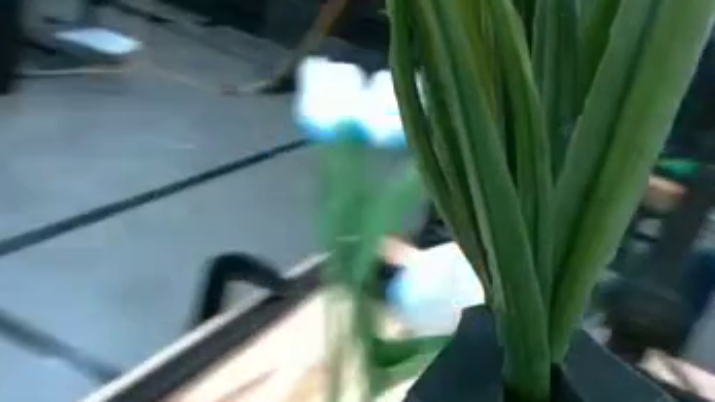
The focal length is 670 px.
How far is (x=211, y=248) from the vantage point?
8.709ft

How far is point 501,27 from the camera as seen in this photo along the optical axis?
8.1 centimetres

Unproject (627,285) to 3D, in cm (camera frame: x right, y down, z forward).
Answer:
(29.4, 9.2, 69.2)

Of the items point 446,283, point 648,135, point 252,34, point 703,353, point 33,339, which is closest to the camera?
point 648,135

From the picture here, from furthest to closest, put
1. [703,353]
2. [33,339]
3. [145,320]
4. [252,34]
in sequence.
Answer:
[252,34], [703,353], [145,320], [33,339]

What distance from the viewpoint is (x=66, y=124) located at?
3404 mm

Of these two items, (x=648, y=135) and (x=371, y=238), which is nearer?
(x=648, y=135)

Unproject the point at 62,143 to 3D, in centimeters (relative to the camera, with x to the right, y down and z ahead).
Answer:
(-129.6, -25.2, 321.2)

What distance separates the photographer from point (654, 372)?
2.520 feet

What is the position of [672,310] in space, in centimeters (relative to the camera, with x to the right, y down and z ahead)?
(34.3, 11.9, 68.3)

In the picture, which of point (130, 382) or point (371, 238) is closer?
point (371, 238)

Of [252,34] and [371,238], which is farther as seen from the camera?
[252,34]

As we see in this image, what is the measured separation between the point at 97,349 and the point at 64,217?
79.9cm

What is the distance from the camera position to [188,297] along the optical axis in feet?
7.553

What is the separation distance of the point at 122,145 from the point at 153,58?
166.3 cm

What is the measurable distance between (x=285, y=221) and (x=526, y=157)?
297.4 centimetres

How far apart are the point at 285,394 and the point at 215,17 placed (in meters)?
5.208

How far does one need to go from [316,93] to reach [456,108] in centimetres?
30.1

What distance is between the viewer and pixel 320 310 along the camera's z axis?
0.771 m

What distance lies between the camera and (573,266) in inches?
3.22

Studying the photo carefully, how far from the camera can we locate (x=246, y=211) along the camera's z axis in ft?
9.942

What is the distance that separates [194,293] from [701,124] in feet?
7.190

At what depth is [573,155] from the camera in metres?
0.081
